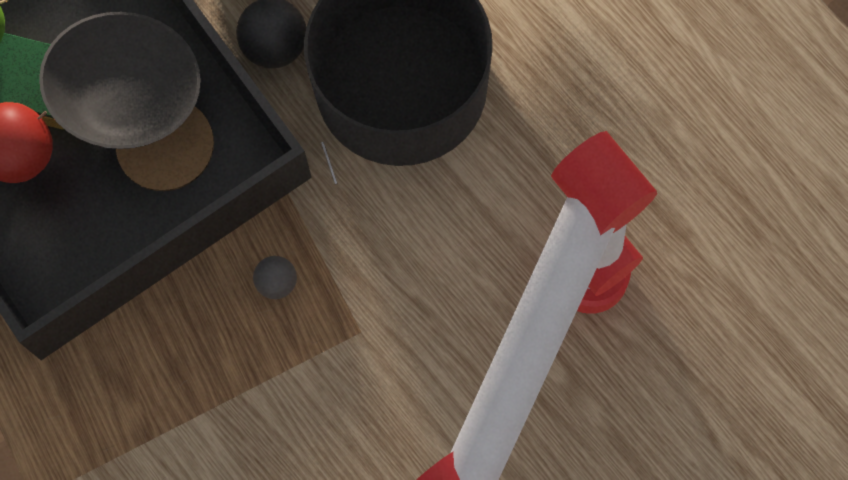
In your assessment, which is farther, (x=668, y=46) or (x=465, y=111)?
(x=668, y=46)

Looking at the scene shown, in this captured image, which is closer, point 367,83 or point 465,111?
point 465,111

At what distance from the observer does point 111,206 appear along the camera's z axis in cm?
147.0

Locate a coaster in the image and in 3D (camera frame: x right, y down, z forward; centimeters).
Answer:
(171,156), at (-23.8, -7.9, 147.9)

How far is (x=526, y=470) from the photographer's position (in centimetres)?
139.8

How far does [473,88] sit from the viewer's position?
1497mm

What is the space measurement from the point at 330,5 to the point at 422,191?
7.57 inches

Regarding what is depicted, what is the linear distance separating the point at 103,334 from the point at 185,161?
0.587ft

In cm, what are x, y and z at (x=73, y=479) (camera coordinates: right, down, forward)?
(-31.3, 21.4, 140.2)

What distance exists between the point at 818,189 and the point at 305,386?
0.511m

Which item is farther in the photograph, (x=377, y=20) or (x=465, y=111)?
(x=377, y=20)

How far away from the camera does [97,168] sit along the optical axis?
1.481 metres

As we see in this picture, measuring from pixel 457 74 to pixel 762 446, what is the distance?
0.447m

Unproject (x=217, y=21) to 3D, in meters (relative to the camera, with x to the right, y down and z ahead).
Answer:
(-0.201, -0.212, 1.525)

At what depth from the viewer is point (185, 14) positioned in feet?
4.914

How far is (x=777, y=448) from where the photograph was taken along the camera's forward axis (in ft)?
4.592

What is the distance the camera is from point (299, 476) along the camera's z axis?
140.0 centimetres

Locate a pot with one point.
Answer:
(399, 74)

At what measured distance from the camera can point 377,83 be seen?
1.500 meters
